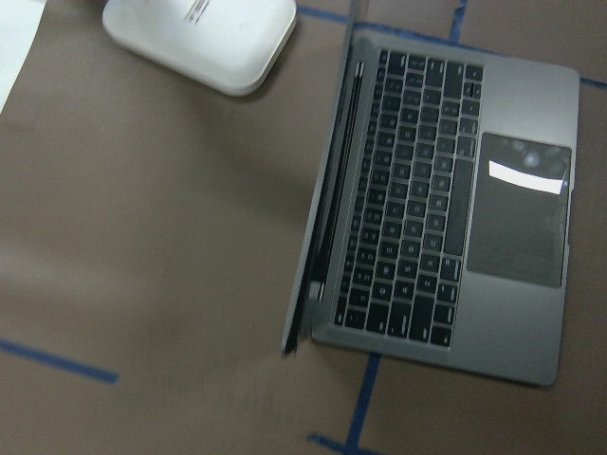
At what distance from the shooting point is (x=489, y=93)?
1.382 ft

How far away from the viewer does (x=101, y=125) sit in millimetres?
415

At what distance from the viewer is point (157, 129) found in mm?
415

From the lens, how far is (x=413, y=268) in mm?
389

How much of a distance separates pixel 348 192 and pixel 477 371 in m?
0.19

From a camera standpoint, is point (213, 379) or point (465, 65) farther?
point (465, 65)

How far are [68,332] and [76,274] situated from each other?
5.0 centimetres

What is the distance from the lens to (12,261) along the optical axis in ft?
1.28

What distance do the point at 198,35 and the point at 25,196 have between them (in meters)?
0.22

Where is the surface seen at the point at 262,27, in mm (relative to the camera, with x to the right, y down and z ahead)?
(-40, -193, 421)

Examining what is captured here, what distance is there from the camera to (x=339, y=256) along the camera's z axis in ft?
1.29

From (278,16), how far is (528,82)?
24.9 centimetres

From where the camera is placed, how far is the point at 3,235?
394mm

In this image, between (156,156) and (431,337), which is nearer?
(431,337)

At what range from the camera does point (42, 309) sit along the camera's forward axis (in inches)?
15.05

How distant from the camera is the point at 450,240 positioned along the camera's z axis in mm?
396

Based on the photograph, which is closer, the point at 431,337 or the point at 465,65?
the point at 431,337

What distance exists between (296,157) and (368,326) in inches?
6.53

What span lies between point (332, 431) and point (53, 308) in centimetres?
26.2

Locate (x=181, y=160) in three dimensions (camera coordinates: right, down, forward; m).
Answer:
(-0.113, -0.064, 0.409)

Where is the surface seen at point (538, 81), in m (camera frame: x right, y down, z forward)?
(0.225, -0.144, 0.424)
